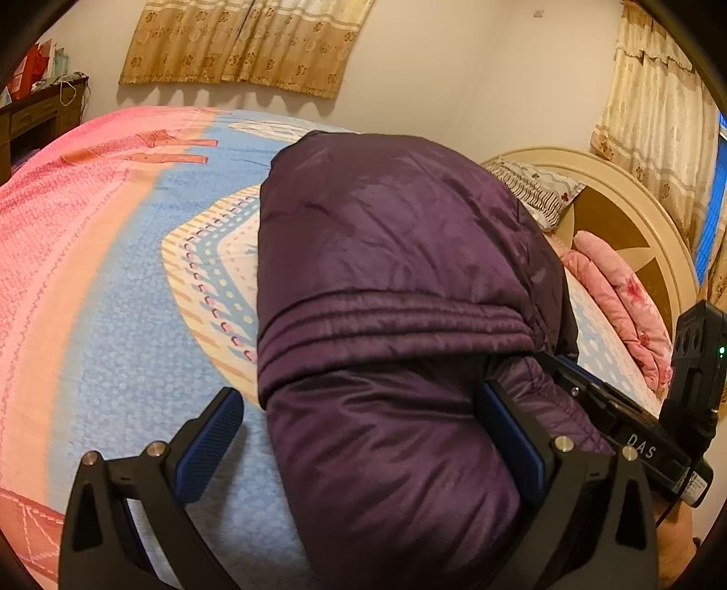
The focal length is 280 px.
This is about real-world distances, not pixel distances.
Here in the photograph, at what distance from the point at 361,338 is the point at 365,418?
2.6 centimetres

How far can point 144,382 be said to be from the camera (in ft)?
0.345

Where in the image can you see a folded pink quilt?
(623, 309)

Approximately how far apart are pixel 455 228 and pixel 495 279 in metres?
0.030

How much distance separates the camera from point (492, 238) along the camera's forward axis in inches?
4.90

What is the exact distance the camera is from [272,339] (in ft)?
0.334

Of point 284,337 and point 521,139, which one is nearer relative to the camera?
point 284,337

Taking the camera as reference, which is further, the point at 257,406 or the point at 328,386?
the point at 257,406

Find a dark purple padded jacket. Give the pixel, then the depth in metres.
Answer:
(386, 272), 0.101 metres

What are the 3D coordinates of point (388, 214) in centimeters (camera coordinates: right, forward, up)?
(1.4, 11.3, 4.1)

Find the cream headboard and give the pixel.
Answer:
[636,213]

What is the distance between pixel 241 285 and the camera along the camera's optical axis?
0.598 feet

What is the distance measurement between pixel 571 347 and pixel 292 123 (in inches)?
41.53

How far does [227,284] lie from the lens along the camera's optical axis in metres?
0.179

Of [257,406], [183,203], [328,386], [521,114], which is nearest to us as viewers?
[328,386]

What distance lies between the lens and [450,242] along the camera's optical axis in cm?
11.2

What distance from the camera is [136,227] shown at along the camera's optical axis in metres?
0.186

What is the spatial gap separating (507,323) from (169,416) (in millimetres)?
156

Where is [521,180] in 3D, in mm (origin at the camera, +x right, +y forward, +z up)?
(874, 1140, 685)

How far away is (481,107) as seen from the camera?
147.3 centimetres
